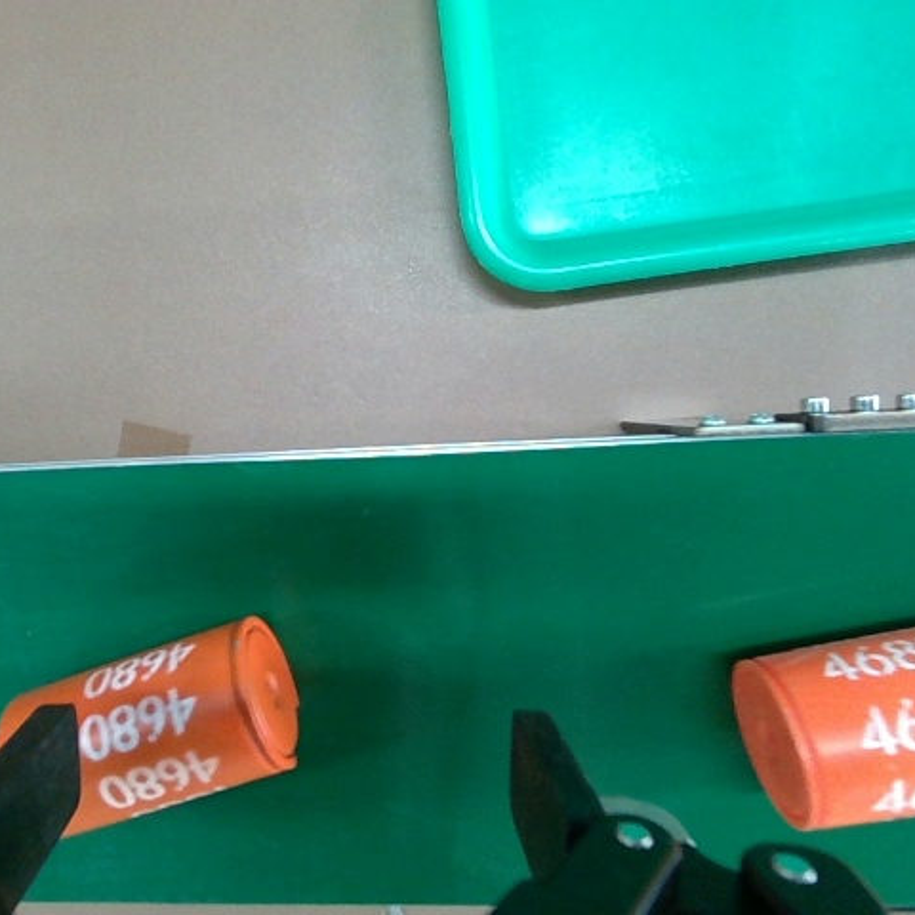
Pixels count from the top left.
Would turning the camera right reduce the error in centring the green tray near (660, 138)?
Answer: Yes
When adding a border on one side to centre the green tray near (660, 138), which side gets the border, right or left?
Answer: Right
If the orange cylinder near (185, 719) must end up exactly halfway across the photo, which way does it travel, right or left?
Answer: Right
